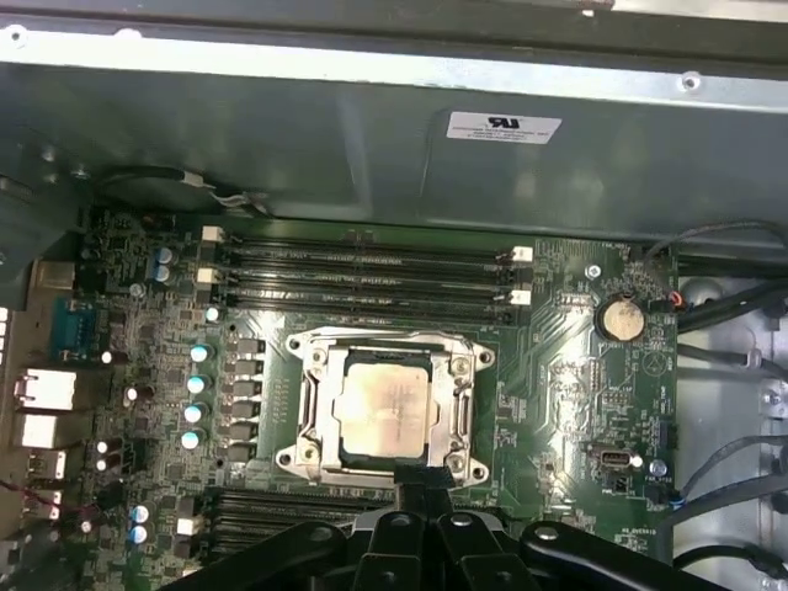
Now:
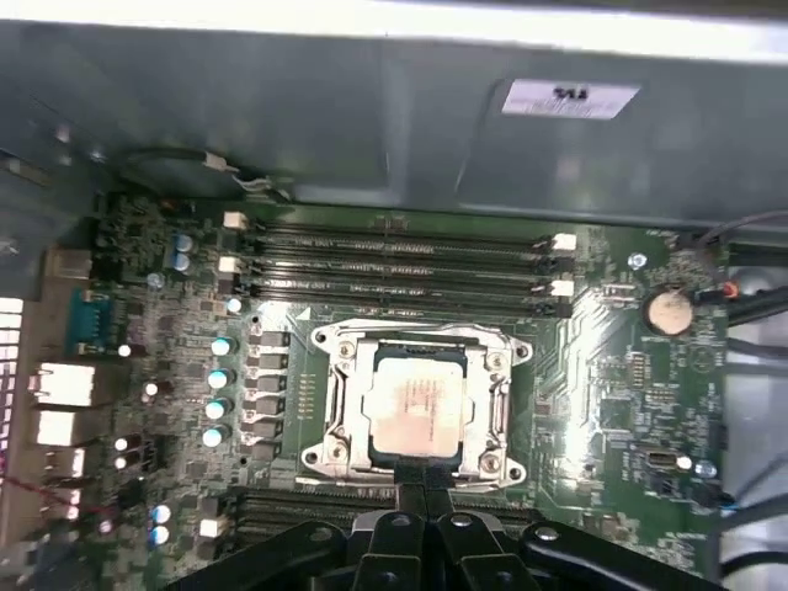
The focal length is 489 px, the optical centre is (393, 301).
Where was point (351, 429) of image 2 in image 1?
[322, 431]
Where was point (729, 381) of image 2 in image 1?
[680, 384]
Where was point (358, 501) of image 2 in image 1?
[330, 501]
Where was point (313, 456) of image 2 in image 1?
[286, 457]
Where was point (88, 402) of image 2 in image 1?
[70, 406]
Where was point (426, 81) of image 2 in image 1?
[375, 112]
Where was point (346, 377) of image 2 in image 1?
[318, 382]
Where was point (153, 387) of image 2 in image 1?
[133, 392]
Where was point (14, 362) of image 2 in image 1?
[1, 368]
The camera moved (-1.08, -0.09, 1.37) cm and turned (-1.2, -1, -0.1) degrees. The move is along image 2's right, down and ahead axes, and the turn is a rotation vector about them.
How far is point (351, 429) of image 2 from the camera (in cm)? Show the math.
Same point in image 1: (322, 431)
Lens distortion: small
With the camera's turn undone = (322, 431) rotated by (1.2, 1, 0.1) degrees = (331, 420)
Shift in x = 331 - 351 = -20 px
Pixels from centre = 331 - 393 = -62 px
Depth = (focal length * move right - pixels from centre * move ahead) / shift = (489 * (-1.08) - (-62) * 1.37) / (-20) = (-528.12 - (-84.94)) / (-20) = -443.18 / (-20) = 22.2 cm
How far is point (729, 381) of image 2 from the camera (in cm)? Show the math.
Same point in image 1: (680, 384)
Lens distortion: small
With the camera's turn undone = (680, 384) rotated by (1.2, 1, 0.1) degrees = (690, 375)
Shift in x = 690 - 729 = -39 px
Pixels from centre = 690 - 393 = 297 px
Depth = (focal length * move right - pixels from centre * move ahead) / shift = (489 * (-1.08) - 297 * 1.37) / (-39) = (-528.12 - 406.89) / (-39) = -935.01 / (-39) = 24.0 cm
